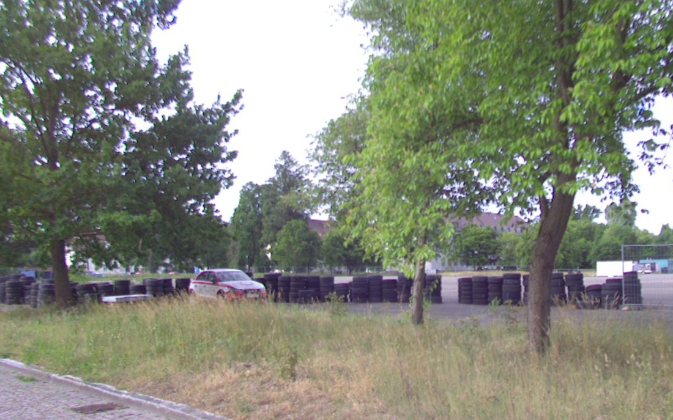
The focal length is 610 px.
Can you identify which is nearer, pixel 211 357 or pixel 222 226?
pixel 211 357

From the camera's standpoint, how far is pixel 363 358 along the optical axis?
7.72 m

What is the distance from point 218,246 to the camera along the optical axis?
881 inches

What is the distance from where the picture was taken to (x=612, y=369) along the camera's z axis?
6695mm

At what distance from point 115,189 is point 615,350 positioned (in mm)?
12500

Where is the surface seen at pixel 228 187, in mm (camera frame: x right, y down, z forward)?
(-3127, -602, 18483)

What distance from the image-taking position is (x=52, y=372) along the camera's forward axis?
30.5 ft

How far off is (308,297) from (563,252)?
17973 millimetres

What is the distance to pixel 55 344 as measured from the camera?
35.7 ft

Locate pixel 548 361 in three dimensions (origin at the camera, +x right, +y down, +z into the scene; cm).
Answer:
(259, 180, 714)

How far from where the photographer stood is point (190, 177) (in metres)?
19.1

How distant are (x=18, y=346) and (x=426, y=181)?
30.7 feet

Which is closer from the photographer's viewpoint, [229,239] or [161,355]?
[161,355]

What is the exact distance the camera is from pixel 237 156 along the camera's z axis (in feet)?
63.7

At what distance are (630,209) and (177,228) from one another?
43.1 ft

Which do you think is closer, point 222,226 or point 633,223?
point 633,223

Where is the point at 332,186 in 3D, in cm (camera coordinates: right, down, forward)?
(-5, -43, 1198)

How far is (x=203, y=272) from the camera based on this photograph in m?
22.4

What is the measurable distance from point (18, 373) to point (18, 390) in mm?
939

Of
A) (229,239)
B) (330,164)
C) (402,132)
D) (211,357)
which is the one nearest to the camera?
(402,132)

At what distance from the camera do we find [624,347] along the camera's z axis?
762 centimetres

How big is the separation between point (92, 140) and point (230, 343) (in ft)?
42.4

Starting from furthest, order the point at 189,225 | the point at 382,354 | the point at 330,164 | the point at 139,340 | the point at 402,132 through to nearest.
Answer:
the point at 189,225 > the point at 330,164 > the point at 139,340 > the point at 382,354 > the point at 402,132
